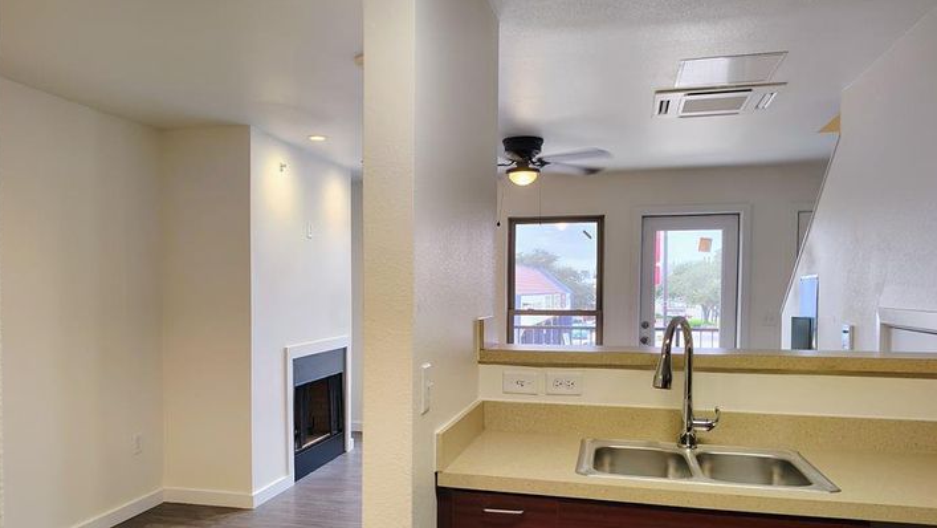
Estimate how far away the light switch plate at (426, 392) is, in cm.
182.8
